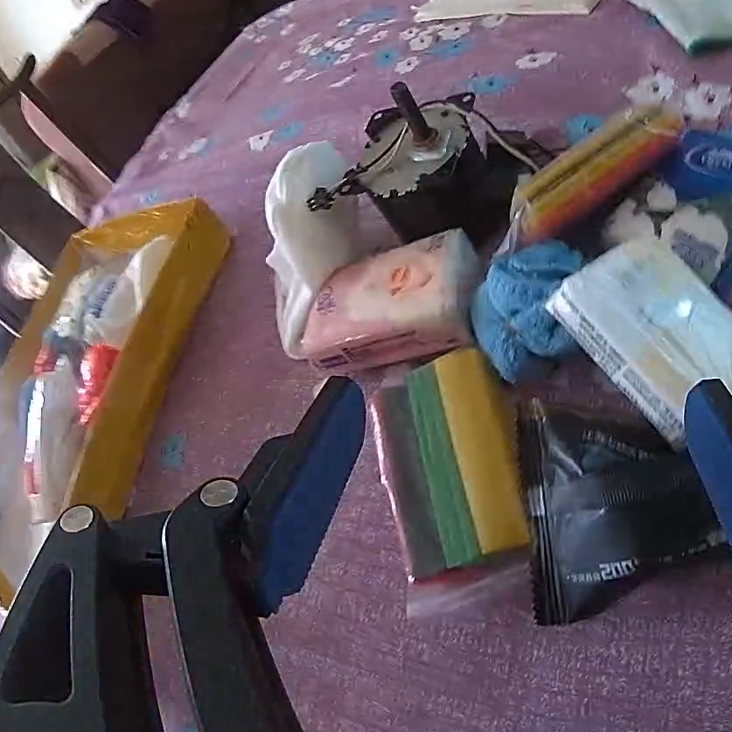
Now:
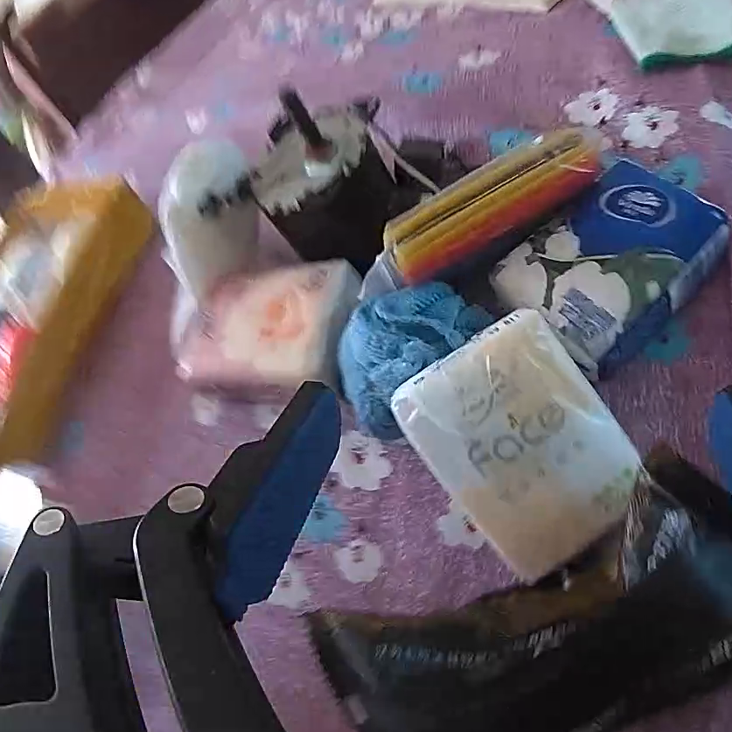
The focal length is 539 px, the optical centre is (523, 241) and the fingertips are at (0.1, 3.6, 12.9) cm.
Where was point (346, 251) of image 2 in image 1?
[455, 224]
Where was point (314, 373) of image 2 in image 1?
[450, 323]
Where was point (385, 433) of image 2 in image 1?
[528, 376]
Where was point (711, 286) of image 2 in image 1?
out of view
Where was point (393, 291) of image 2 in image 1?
[525, 247]
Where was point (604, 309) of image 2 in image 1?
[708, 243]
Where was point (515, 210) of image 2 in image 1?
[622, 169]
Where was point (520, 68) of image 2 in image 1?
[578, 64]
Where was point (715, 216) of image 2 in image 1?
out of view
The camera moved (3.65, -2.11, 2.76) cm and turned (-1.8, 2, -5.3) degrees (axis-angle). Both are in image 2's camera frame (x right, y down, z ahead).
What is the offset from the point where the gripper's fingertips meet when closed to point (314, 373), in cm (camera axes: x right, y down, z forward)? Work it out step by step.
In image 1: (450, 323)
Lens distortion: too large to triangulate
Depth ≈ 17.9 cm
Right of the camera ≈ -7.5 cm
Down from the camera ≈ 4.8 cm
From the fingertips = (right, down, depth) - fingertips = (-7.5, 4.8, 17.9) - (0.1, 3.6, 12.9) = (-7.6, 1.2, 5.0) cm
Would the fingertips close on that exact spot? no
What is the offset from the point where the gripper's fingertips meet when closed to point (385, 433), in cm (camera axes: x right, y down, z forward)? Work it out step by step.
In image 1: (528, 376)
Lens distortion: too large to triangulate
Depth ≈ 16.7 cm
Right of the camera ≈ -4.6 cm
Down from the camera ≈ 6.4 cm
From the fingertips = (right, down, depth) - fingertips = (-4.6, 6.4, 16.7) - (0.1, 3.6, 12.9) = (-4.7, 2.8, 3.8) cm
Would the fingertips close on that exact spot? no
